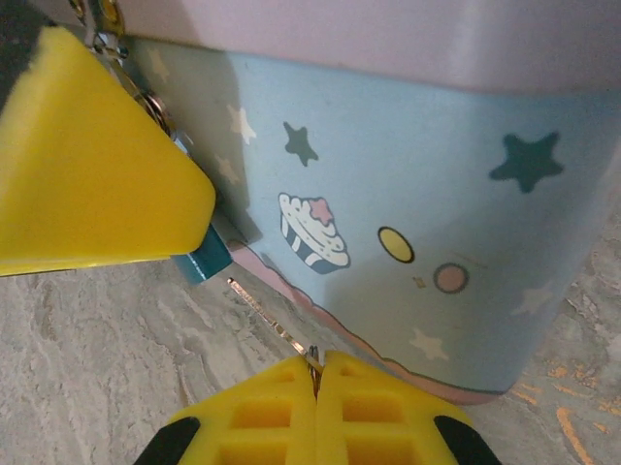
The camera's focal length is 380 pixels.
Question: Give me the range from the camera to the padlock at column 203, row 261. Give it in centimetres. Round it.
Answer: 8

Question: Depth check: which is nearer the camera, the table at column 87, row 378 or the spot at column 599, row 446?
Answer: spot at column 599, row 446

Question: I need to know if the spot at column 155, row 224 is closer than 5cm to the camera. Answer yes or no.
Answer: no

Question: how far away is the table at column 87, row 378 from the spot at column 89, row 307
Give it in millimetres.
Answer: 35

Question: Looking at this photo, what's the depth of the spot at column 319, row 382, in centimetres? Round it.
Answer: 8

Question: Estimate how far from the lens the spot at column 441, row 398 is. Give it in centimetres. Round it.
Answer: 7

